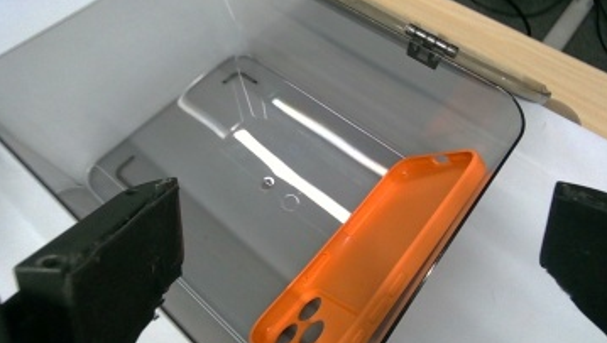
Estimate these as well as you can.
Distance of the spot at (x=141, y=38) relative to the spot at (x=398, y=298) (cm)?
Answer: 22.8 cm
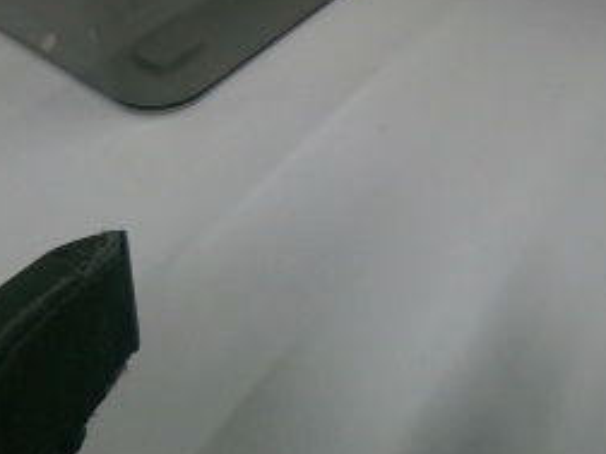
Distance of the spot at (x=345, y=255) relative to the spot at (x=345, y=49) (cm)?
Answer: 9.4 cm
